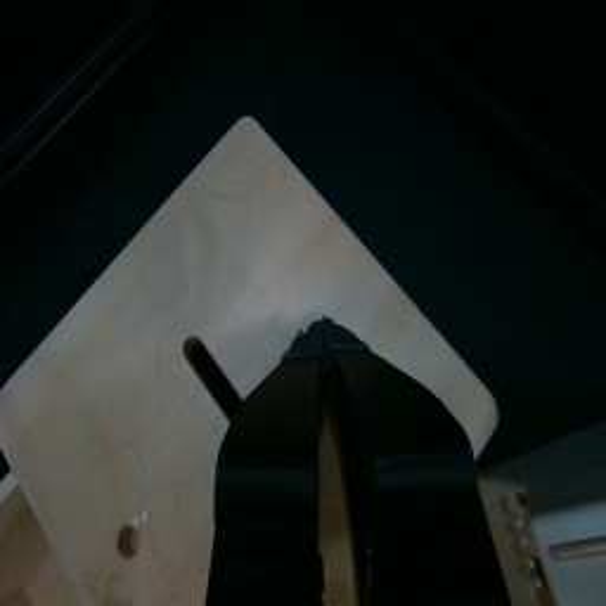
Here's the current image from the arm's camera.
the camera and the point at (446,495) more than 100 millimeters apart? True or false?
false

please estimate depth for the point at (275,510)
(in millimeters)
71 millimeters

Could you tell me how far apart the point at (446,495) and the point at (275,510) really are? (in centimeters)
3.4 centimeters

